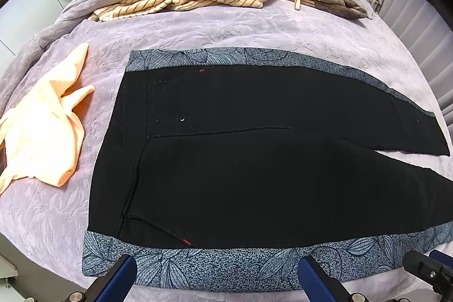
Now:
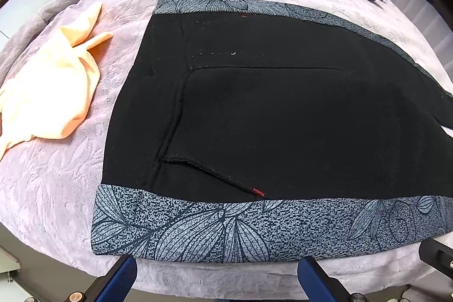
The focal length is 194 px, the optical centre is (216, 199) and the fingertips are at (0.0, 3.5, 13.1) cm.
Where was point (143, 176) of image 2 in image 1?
[113, 227]
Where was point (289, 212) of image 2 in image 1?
[205, 259]
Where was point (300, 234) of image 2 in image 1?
[212, 274]
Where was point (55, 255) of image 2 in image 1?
[56, 271]
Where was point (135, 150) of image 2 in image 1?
[108, 208]
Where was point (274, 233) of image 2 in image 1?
[192, 272]
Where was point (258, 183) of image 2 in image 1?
[189, 235]
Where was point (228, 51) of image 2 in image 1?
[179, 116]
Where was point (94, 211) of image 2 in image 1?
[83, 248]
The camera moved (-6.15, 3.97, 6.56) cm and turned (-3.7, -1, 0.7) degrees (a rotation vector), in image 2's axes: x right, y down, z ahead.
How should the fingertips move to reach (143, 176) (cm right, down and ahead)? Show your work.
In image 1: (113, 227)
Lens distortion: too large to triangulate
Depth ≈ 14.6 cm
Right of the camera ≈ -5.8 cm
Down from the camera ≈ -1.9 cm
From the fingertips = (right, down, depth) - fingertips = (-5.8, -1.9, 14.6) - (0.0, 3.5, 13.1) = (-5.8, -5.4, 1.5) cm
If I closed now, would that point be between the fingertips? no
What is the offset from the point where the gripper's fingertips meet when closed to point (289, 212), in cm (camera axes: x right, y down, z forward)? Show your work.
In image 1: (205, 259)
Lens distortion: small
Corrected for the turn = (205, 259) rotated by (3.7, 1, -0.7) degrees = (209, 246)
Disparity in x = 209 - 289 = -80 px
Pixels from centre = 209 - 216 = -7 px
Depth = (focal length * move right - pixels from centre * move ahead) / disparity = (194 * (-6.15) - (-7) * 6.56) / (-80) = (-1193.1 - (-45.92)) / (-80) = -1147.18 / (-80) = 14.3 cm
Right of the camera ≈ 5.7 cm
Down from the camera ≈ 1.0 cm
From the fingertips = (right, down, depth) - fingertips = (5.7, 1.0, 14.3) - (0.0, 3.5, 13.1) = (5.7, -2.5, 1.2) cm
If I closed now, would that point be between the fingertips? no
